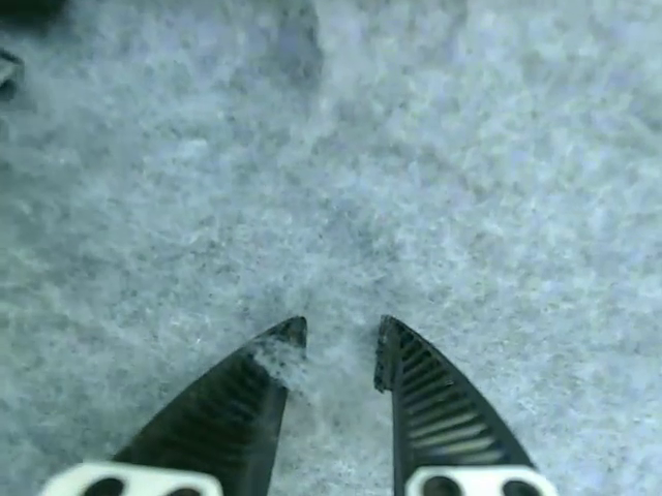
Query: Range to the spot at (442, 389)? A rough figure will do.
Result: 10cm.
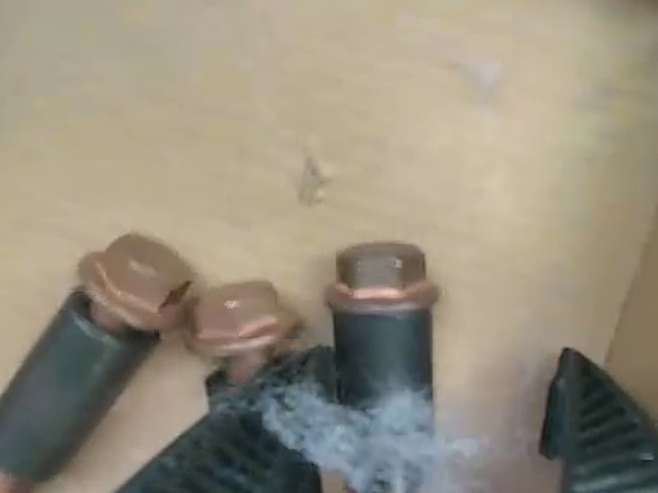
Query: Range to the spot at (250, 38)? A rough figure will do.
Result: 13cm.
